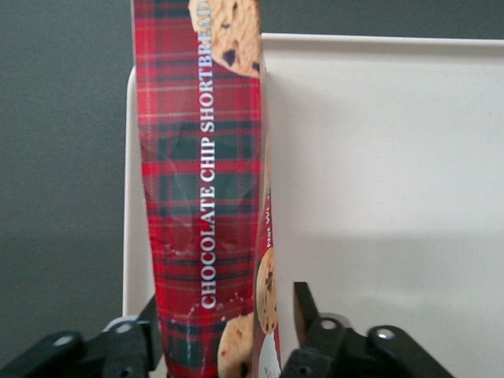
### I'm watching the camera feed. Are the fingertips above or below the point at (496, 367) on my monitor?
Above.

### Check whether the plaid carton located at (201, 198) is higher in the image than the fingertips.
Yes.

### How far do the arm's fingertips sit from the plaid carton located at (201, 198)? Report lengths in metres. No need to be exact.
Roughly 0.10 metres.

